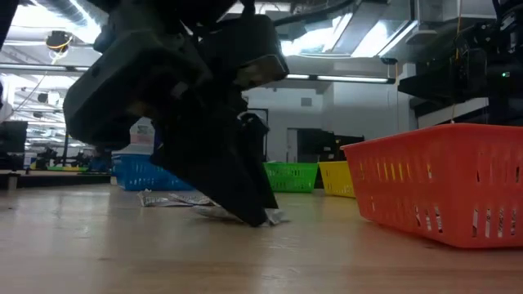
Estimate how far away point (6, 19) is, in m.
0.37
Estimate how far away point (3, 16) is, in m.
0.36
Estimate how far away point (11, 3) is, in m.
0.36
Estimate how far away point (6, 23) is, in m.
0.37
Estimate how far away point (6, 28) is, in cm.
37.1
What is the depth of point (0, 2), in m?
0.35
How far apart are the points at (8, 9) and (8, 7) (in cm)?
0.2
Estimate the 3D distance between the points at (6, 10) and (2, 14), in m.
0.008
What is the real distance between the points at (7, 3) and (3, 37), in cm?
4.5
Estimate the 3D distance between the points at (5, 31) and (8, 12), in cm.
2.6
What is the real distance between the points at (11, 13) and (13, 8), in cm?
0.8
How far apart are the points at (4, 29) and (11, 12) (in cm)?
2.6
